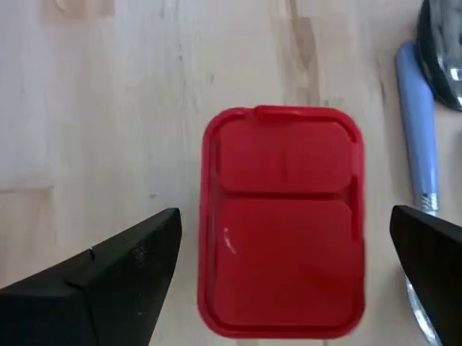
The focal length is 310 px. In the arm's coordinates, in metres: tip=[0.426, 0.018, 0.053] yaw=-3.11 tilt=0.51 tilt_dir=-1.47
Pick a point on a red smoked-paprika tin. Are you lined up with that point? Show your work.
Red smoked-paprika tin: at (283, 221)
Spot straight below the gripper: (294, 223)
Offset right in the image ≈ -0.005 m
Offset up in the image ≈ 0.001 m
Image right, in the arm's axes = (cos(yaw), sin(yaw)) = (cos(-3.11), sin(-3.11)) = (-1.000, -0.032)
Image up, in the arm's axes = (-sin(yaw), cos(yaw)) = (0.032, -1.000)
Move = offset right · image right + offset up · image up = -0.005 · (-1.000, -0.032) + 0.001 · (0.032, -1.000) = (0.005, -0.001) m
Goal = tip + move = (0.426, 0.018) + (0.005, -0.001) = (0.431, 0.017) m
Distance to move = √(0.005² + (-0.001)²) = 0.005 m
Lined up (within 0.02 m)? 0.005 < 0.02, so yes
